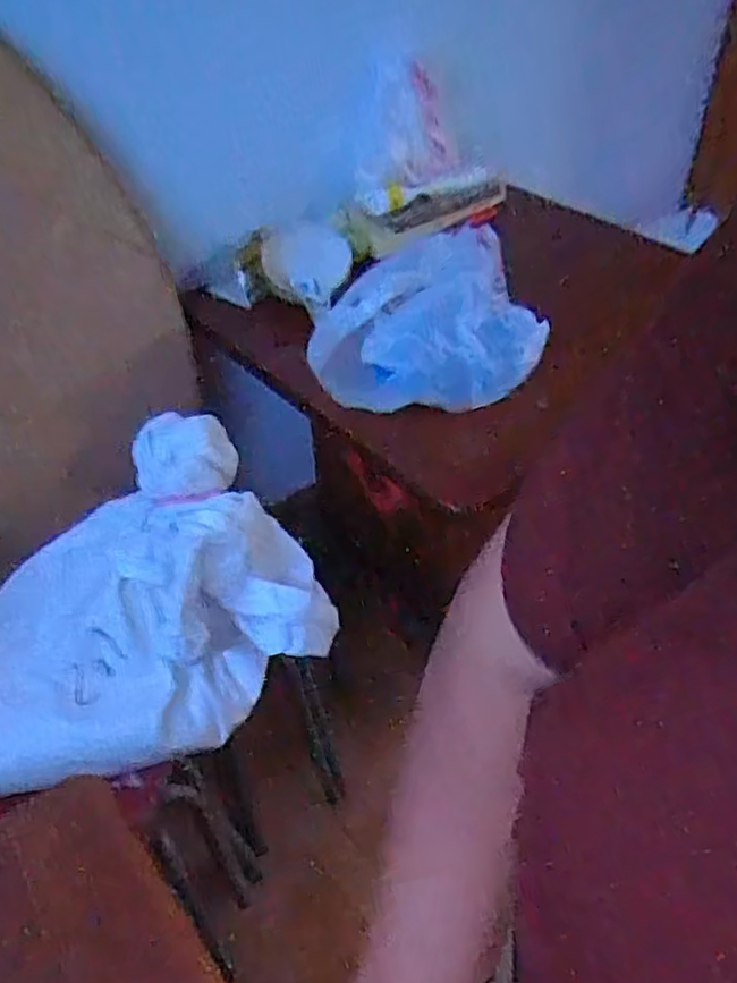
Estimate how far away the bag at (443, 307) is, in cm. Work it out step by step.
Endpoints: (311, 334), (550, 334)
Real size ≈ 29.5 cm
Size in pixels = 550 - 311 = 239 px
Focal length ≈ 770 px
Depth = focal length · real size / size in pixels = 770 · 29.5 / 239 = 95.0 cm
